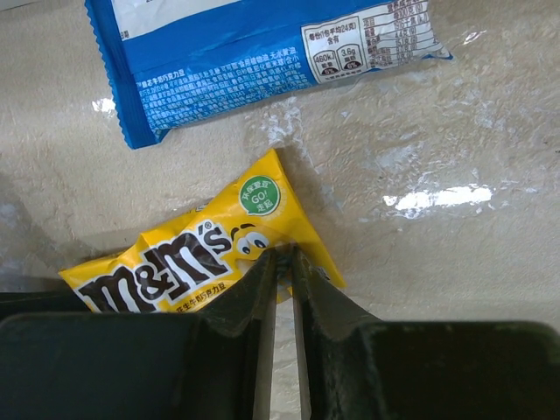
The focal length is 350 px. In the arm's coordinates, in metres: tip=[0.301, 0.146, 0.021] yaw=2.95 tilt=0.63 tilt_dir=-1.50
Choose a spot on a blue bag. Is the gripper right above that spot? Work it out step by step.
Blue bag: at (187, 61)
Spot straight below the gripper: (283, 256)
Offset right in the picture ~ -0.030 m
Offset up in the picture ~ 0.077 m
Picture right, in the arm's axes = (cos(yaw), sin(yaw)) = (cos(2.95), sin(2.95)) = (-0.982, 0.190)
Picture up, in the arm's axes = (-sin(yaw), cos(yaw)) = (-0.190, -0.982)
Move = offset right * picture right + offset up * picture up = -0.030 * (-0.982, 0.190) + 0.077 * (-0.190, -0.982) = (0.015, -0.081) m
Target = tip + move = (0.301, 0.146) + (0.015, -0.081) = (0.316, 0.065) m
Length of the move = sqrt(0.015**2 + (-0.081)**2) = 0.082 m
Lined up (within 0.02 m)? 0.082 >= 0.02, so no
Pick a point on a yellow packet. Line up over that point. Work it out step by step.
Yellow packet: at (185, 262)
Spot straight below the gripper: (283, 256)
Offset right in the picture ~ -0.041 m
Offset up in the picture ~ -0.001 m
Picture right, in the arm's axes = (cos(yaw), sin(yaw)) = (cos(2.95), sin(2.95)) = (-0.982, 0.190)
Picture up, in the arm's axes = (-sin(yaw), cos(yaw)) = (-0.190, -0.982)
Move = offset right * picture right + offset up * picture up = -0.041 * (-0.982, 0.190) + (-0.001) * (-0.190, -0.982) = (0.040, -0.007) m
Target = tip + move = (0.301, 0.146) + (0.040, -0.007) = (0.341, 0.139) m
Length of the move = sqrt(0.040**2 + (-0.007)**2) = 0.041 m
Already lined up (within 0.02 m)? 0.041 >= 0.02, so no
